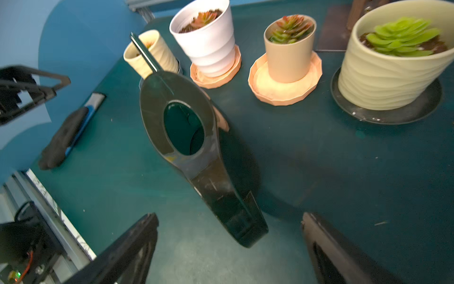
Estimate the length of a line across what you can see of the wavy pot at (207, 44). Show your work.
Real size ≈ 12.2 cm
Edges: (177, 41), (233, 35)
Apparent size = √((233 - 177)² + (41 - 35)²) = 56 px
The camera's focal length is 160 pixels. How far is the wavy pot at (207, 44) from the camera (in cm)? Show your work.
Distance from the camera = focal length × real size / apparent size = 160 × 12.2 / 56 = 34.9 cm
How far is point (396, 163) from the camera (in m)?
0.22
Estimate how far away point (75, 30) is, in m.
0.55
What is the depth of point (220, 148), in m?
0.15
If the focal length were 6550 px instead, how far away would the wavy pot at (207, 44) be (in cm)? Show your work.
Distance from the camera = focal length × real size / apparent size = 6550 × 12.2 / 56 = 1427.0 cm
